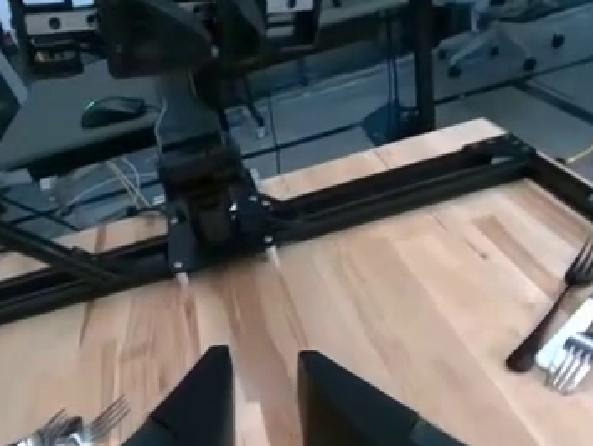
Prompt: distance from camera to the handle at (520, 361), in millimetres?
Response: 420 millimetres

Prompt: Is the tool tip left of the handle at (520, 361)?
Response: yes

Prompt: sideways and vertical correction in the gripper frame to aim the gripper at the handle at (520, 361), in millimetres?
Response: right by 217 millimetres; down by 154 millimetres

